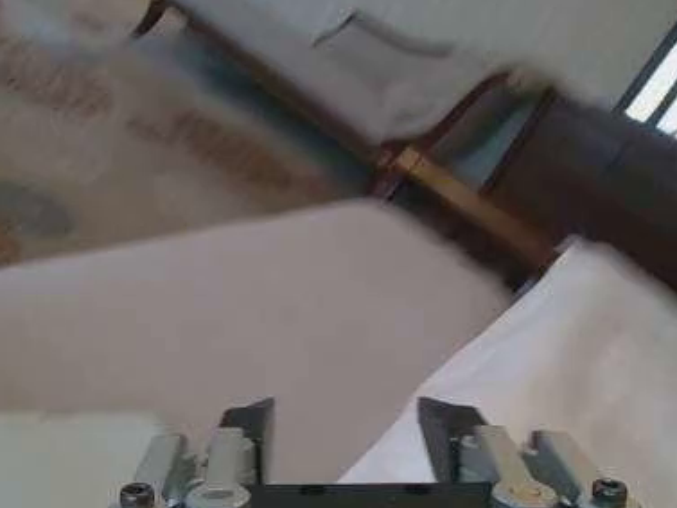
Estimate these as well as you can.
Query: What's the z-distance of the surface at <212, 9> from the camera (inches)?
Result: 131.2 in.
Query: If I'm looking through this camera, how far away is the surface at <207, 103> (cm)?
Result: That's 322.9 cm.
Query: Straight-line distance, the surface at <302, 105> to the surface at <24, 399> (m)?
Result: It's about 2.692 m.
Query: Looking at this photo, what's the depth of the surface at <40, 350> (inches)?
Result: 27.1 in from the camera.
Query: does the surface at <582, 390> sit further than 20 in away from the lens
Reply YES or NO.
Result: YES.
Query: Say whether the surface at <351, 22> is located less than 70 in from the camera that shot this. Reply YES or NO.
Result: NO.
